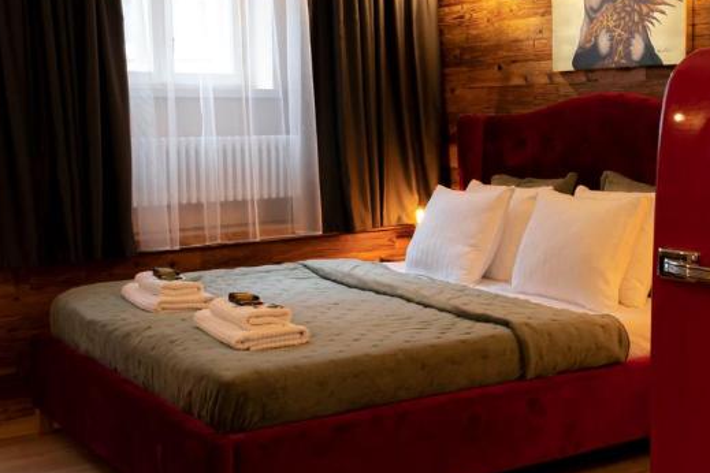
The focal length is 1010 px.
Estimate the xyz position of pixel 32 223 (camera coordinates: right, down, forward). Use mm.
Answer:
(-1231, -53, 4096)

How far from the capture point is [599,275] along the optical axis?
3.46 meters

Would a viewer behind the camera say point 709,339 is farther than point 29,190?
No

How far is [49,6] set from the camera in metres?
4.07

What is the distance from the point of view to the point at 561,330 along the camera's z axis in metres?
3.14

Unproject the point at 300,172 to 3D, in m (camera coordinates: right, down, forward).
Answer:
(-0.25, -0.30, 4.86)

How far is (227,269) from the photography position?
4383 millimetres

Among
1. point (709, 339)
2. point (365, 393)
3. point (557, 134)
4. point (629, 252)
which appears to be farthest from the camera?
point (557, 134)

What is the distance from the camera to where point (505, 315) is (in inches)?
128

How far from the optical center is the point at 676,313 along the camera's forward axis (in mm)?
1567

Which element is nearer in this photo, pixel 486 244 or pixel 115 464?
pixel 115 464

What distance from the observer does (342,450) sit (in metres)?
2.78

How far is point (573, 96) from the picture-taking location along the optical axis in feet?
14.5

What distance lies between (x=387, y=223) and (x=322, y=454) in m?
2.42

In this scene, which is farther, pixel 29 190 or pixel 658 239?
pixel 29 190

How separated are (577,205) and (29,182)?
82.5 inches

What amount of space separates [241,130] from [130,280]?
878 millimetres

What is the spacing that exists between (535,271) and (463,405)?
884 mm

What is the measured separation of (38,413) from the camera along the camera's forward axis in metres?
4.07

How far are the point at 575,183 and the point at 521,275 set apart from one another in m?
0.65

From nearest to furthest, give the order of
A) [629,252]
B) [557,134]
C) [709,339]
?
[709,339]
[629,252]
[557,134]

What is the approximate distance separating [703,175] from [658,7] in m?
2.61

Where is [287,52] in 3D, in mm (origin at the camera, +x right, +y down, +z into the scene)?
(-306, -860, 4784)
